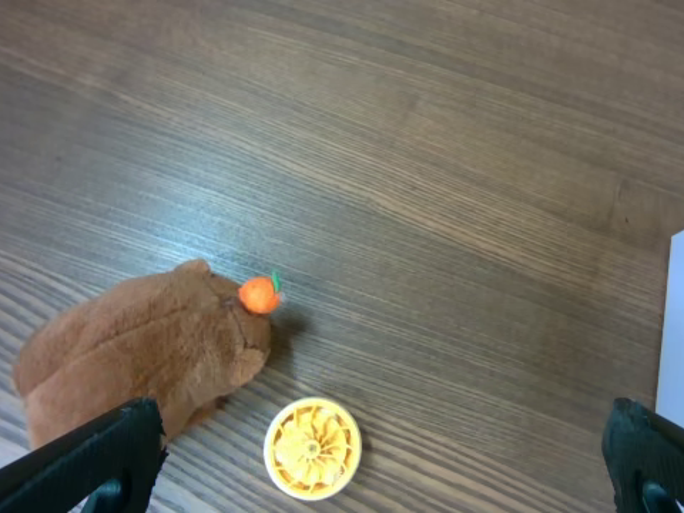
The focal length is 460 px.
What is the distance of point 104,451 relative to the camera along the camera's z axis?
0.080m

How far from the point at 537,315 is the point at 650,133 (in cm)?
18.0

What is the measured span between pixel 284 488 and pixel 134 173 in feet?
0.732

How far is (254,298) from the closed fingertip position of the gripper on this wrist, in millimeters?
163

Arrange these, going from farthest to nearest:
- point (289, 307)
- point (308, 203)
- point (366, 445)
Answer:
point (308, 203) > point (289, 307) > point (366, 445)

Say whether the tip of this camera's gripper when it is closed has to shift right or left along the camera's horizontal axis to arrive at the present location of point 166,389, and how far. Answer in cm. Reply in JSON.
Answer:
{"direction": "left", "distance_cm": 8.6}

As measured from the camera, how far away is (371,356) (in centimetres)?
28.4

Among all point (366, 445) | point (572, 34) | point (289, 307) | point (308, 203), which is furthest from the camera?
point (572, 34)

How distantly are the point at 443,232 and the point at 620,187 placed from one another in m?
0.140

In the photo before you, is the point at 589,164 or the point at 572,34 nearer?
the point at 589,164

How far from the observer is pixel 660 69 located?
1.164ft

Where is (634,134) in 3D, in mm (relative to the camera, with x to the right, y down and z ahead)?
(225, -94, 335)

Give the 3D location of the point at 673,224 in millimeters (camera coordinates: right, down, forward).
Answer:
(239, -23, 311)

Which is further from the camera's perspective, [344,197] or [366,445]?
[344,197]

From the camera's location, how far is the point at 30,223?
1.029 ft

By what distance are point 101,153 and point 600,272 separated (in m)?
0.350

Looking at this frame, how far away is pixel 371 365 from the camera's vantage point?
0.926 feet

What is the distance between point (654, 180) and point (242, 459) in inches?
13.40

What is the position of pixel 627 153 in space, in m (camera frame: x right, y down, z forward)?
(0.216, -0.078, 0.329)

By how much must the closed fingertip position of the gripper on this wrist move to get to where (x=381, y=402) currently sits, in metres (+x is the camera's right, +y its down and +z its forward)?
(0.016, 0.053, 0.181)

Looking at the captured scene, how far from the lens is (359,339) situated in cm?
28.8

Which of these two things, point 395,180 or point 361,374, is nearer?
point 361,374

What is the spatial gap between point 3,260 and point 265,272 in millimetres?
161

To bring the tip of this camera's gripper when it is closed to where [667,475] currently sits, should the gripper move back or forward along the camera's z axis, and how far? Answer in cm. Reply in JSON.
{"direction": "back", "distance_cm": 2.4}

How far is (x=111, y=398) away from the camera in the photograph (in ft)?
0.664

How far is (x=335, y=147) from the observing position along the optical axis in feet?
1.085

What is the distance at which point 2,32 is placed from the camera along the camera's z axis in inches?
14.27
